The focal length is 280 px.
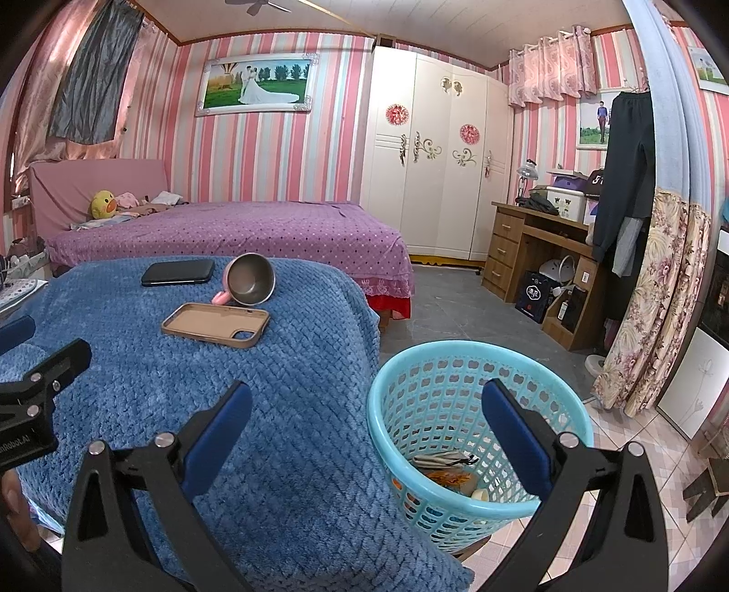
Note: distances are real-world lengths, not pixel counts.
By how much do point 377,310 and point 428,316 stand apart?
0.474 meters

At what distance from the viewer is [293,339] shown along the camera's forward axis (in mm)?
331

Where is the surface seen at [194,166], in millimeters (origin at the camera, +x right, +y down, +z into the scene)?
(-1907, -1485, 2461)

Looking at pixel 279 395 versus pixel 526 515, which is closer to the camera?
pixel 526 515

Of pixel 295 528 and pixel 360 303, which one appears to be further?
pixel 360 303

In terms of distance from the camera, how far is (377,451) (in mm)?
202

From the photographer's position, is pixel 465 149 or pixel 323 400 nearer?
pixel 323 400

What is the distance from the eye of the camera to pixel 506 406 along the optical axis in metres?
0.085

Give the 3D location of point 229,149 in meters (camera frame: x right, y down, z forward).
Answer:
(-1.477, -1.627, 2.481)

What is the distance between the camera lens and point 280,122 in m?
2.473

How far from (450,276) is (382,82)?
1.917 m

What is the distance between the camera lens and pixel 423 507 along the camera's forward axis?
18.7 cm

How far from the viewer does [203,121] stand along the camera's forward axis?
7.433 ft

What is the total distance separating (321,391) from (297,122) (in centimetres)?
307.6

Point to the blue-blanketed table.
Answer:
(255, 410)

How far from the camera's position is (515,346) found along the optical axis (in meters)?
1.360

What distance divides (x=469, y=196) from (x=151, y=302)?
2.760 meters

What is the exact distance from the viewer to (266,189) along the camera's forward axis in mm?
2749

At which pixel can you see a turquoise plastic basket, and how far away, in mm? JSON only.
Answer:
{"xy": [479, 364], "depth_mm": 358}
